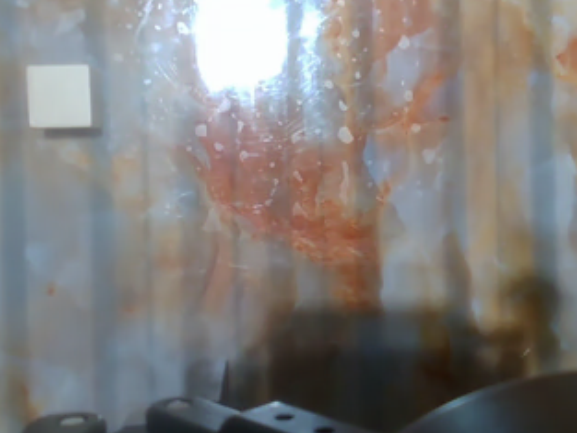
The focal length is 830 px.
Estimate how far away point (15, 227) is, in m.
0.429
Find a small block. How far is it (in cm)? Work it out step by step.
Location: (56, 81)
Edges: (28, 96), (91, 96)
Apparent size = 91 - 28 = 63 px
Physical size ~ 3.0 cm
Distance from the camera = focal length * physical size / apparent size = 830 * 3.0 / 63 = 39.5 cm
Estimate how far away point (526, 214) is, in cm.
42.8
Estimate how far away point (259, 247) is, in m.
0.429
